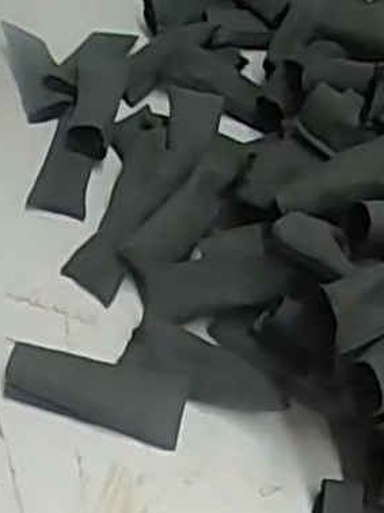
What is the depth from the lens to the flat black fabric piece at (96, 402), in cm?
50.3
